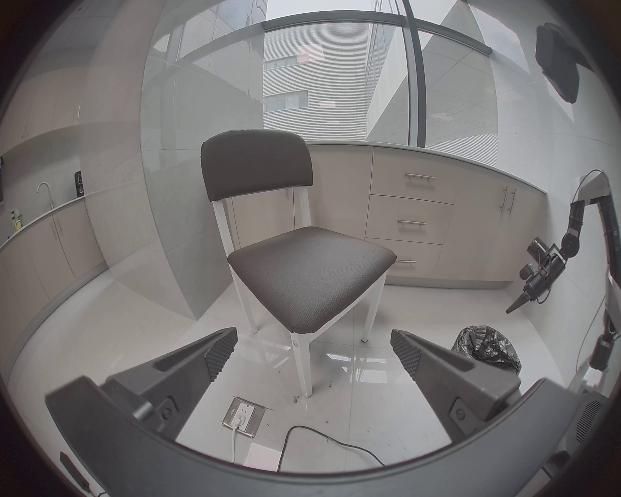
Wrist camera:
<question>depth of the spot at [329, 292]
Roughly is fine.</question>
<answer>I'd estimate 31 centimeters.</answer>
<question>How far into the scene is the spot at [374, 270], counting from the camera? Roughly is fine.</question>
<answer>Roughly 38 centimeters from the viewpoint.</answer>
<question>which is deeper the spot at [408, 229] or the spot at [332, 138]</question>
<answer>The spot at [332, 138] is the farther one.</answer>
<question>How far away from the viewer does the spot at [184, 297] sit? Roughly is fine.</question>
<answer>Somewhere near 65 centimeters.</answer>
<question>Where along the depth axis is the spot at [426, 193], counting from the camera? Roughly is fine.</question>
<answer>It's 68 centimeters away.</answer>
<question>How much distance separates the camera from the spot at [288, 224]? Roughly is fine.</question>
<answer>The depth is 90 centimeters.</answer>
<question>How far apart, point to point, are the spot at [184, 297] and the spot at [408, 229]? Roughly is fine.</question>
<answer>It comes to 115 centimeters.</answer>
